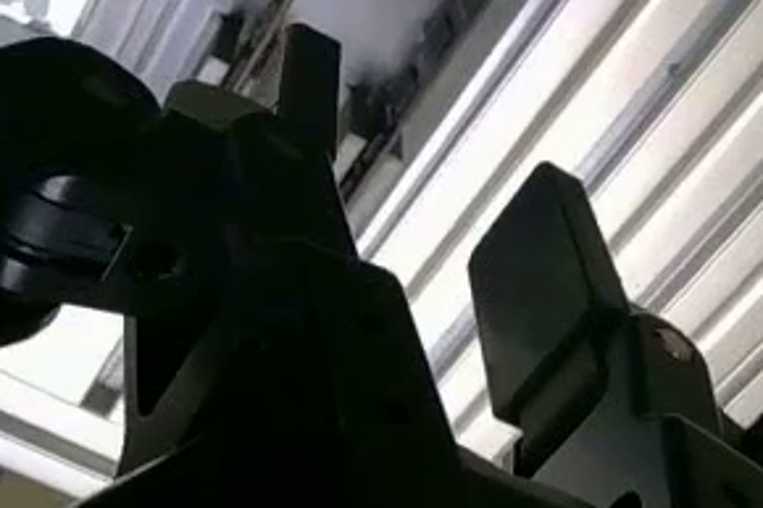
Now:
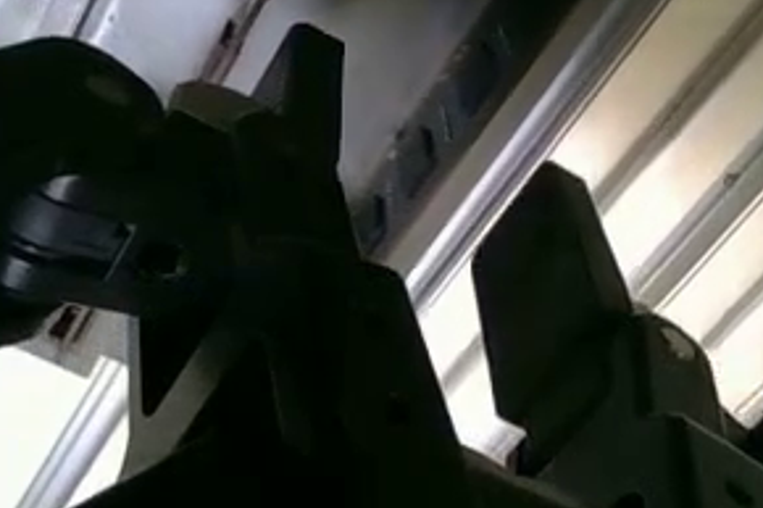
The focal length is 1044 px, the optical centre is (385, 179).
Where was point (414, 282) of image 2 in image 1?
[434, 144]
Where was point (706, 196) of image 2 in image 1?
[650, 76]
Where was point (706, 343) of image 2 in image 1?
[653, 195]
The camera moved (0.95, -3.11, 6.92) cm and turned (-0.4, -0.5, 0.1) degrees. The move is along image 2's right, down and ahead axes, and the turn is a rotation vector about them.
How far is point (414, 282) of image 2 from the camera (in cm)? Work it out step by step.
Match in image 1: (434, 144)
Lens distortion: small
With the camera's turn undone = (434, 144) rotated by (0.4, 0.5, -0.1) degrees = (443, 137)
Shift in y = 137 - 282 = -145 px
Pixels from centre = 137 - 179 = -42 px
Depth = (focal length · move down - pixels from centre · move ahead) / shift = (1044 · (-3.11) - (-42) · 6.92) / (-145) = (-3246.84 - (-290.64)) / (-145) = -2956.2 / (-145) = 20.4 cm
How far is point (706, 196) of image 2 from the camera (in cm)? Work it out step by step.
Match in image 1: (650, 76)
Lens distortion: small
With the camera's turn undone = (650, 76) rotated by (0.4, 0.5, -0.1) degrees = (660, 68)
Shift in y = 68 - 196 = -128 px
Pixels from centre = 68 - 179 = -111 px
Depth = (focal length · move down - pixels from centre · move ahead) / shift = (1044 · (-3.11) - (-111) · 6.92) / (-128) = (-3246.84 - (-768.12)) / (-128) = -2478.72 / (-128) = 19.4 cm
